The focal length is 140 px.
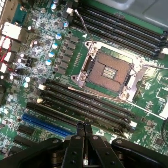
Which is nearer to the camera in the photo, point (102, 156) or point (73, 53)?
point (102, 156)

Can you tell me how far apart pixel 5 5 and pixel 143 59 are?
0.681 feet

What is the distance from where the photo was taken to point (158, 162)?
0.264 ft

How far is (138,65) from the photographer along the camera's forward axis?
0.214 meters

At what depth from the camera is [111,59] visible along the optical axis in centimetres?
21.5

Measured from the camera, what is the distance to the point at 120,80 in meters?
0.218

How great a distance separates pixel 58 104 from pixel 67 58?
0.071 metres

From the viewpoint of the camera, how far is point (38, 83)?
0.210 metres

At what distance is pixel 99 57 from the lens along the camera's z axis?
21.3cm

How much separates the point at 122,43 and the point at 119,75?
4.9 centimetres

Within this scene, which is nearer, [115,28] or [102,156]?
[102,156]

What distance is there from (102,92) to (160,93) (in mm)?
91

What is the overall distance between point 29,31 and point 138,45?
0.545ft

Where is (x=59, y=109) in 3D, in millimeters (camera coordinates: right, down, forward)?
(-35, 37, 198)

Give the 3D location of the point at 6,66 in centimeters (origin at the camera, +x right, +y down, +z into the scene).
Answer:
(-11.6, -2.6, 19.8)

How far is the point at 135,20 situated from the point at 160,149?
209 millimetres

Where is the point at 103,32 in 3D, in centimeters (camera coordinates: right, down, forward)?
(2.9, -7.9, 21.2)

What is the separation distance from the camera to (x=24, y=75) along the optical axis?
21.3 centimetres

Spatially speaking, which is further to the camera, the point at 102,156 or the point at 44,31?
the point at 44,31

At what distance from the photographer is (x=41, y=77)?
0.705 feet

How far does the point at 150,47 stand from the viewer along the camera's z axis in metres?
0.212
